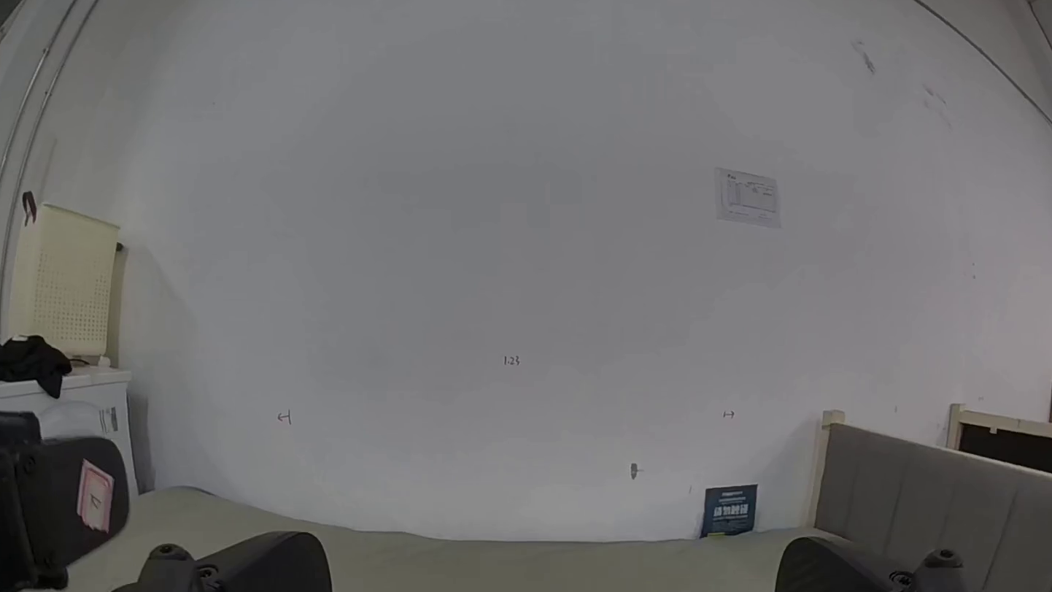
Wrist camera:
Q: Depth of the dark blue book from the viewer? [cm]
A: 107.6
